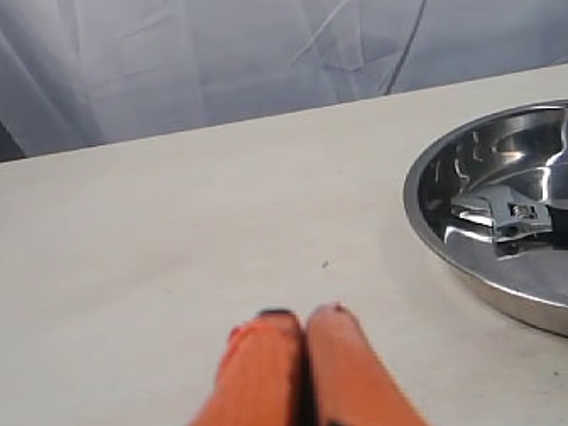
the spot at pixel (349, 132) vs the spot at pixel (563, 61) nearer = The spot at pixel (349, 132).
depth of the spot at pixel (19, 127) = 0.827 m.
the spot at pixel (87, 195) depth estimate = 0.651 m.
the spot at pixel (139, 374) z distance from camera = 0.454 m.
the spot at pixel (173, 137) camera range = 0.731 m.
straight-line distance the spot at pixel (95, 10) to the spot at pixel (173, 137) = 0.143 m.
